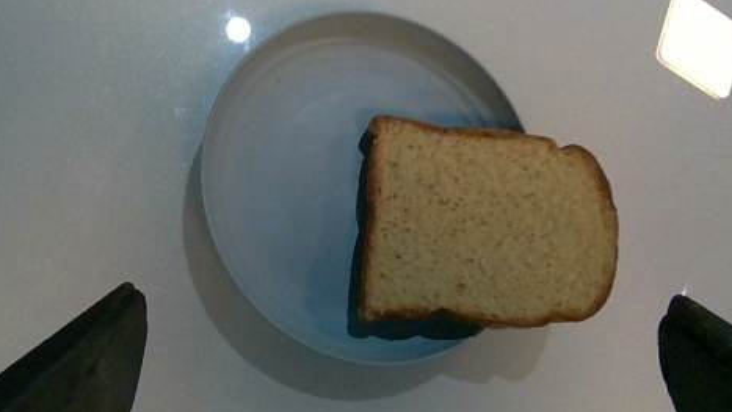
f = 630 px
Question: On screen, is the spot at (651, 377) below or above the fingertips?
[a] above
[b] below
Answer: b

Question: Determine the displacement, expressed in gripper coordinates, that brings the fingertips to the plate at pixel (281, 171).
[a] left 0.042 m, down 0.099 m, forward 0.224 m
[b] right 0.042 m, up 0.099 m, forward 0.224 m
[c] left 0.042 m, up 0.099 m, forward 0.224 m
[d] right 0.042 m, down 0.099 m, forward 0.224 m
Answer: a

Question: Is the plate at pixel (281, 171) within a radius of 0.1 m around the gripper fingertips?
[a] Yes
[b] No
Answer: b

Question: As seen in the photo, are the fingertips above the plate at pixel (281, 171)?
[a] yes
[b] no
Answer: b

